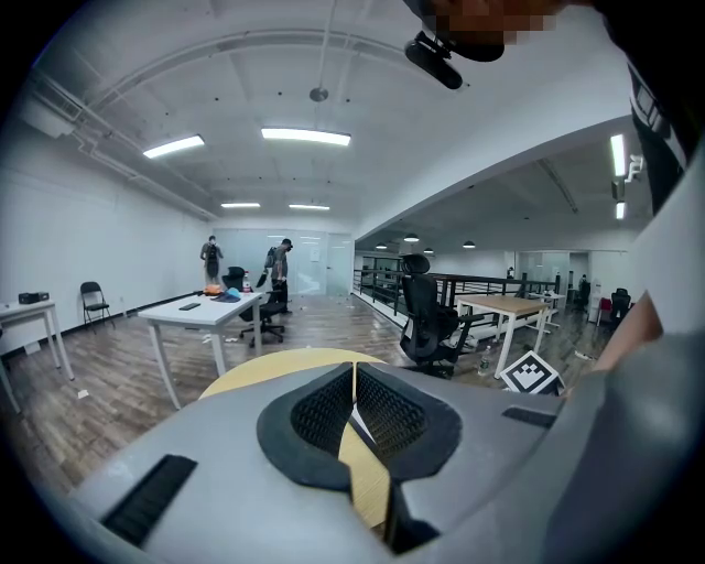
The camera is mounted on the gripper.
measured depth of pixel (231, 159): 306.0 cm
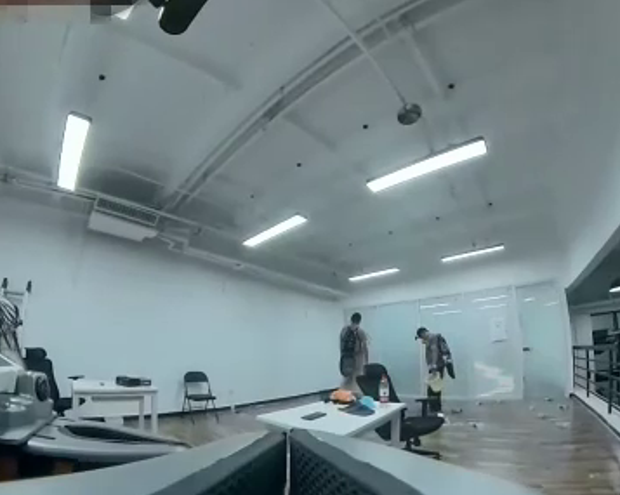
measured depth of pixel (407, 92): 267.6 cm
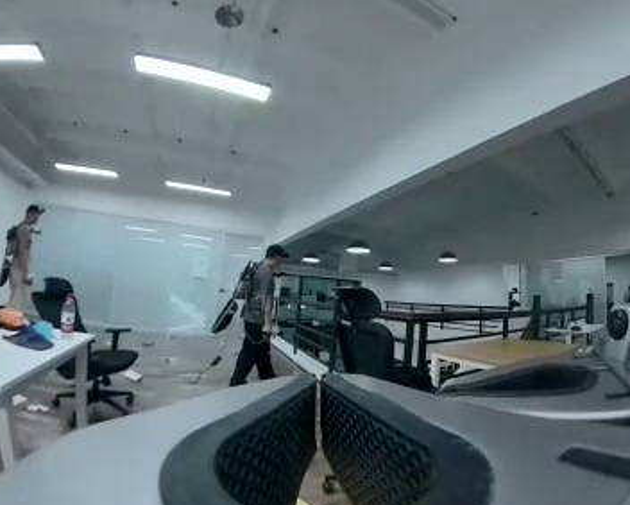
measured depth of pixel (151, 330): 494.5 cm
